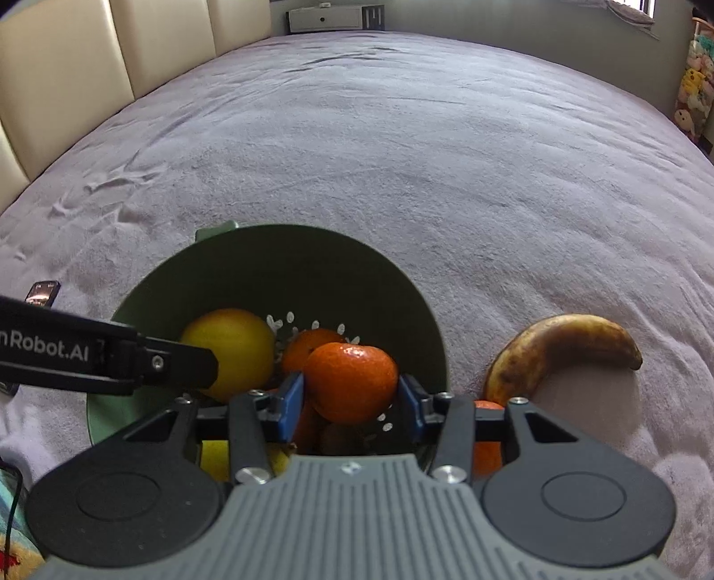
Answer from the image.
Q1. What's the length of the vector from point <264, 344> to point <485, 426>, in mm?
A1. 145 mm

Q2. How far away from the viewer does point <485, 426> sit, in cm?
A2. 8.9 cm

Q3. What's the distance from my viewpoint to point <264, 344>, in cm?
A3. 19.9 cm

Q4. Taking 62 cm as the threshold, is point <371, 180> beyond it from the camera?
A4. nope

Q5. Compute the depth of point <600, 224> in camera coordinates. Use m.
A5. 0.302 m

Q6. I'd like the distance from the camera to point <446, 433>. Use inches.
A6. 3.0 in

